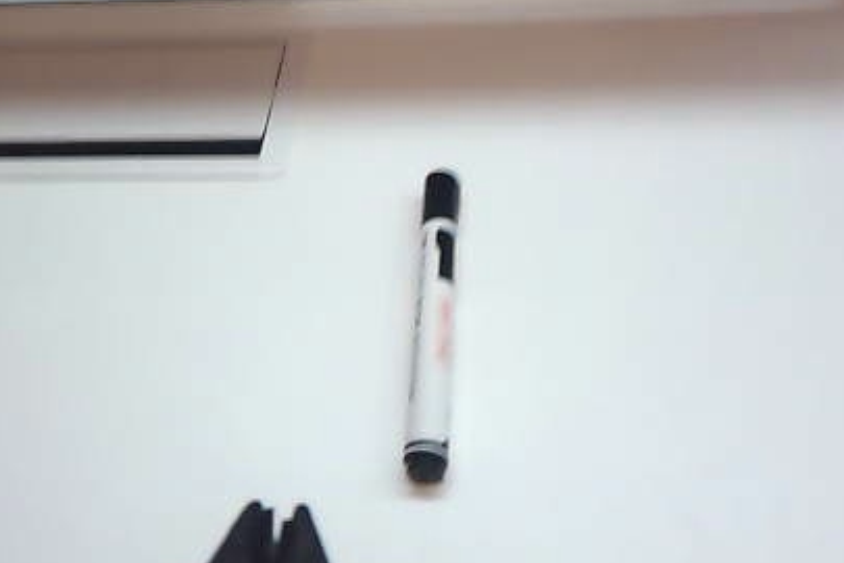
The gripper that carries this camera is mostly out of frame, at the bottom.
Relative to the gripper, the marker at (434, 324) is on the right.
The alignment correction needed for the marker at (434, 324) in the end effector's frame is 2.9 centimetres to the right and 15.9 centimetres down.
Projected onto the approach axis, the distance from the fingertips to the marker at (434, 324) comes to 22.1 centimetres.
